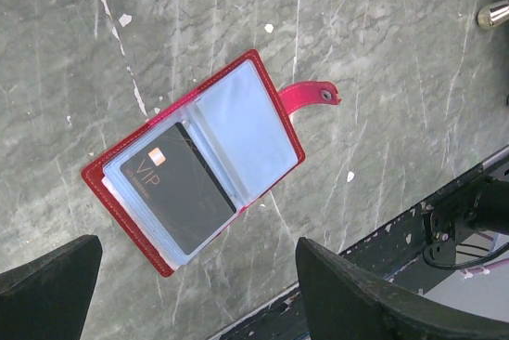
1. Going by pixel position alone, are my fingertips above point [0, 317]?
Yes.
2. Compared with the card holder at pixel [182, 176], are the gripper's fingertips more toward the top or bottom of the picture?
Bottom.
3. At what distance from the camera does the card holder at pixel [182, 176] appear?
26.1 cm.
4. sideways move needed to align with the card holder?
Left 2.4 cm.
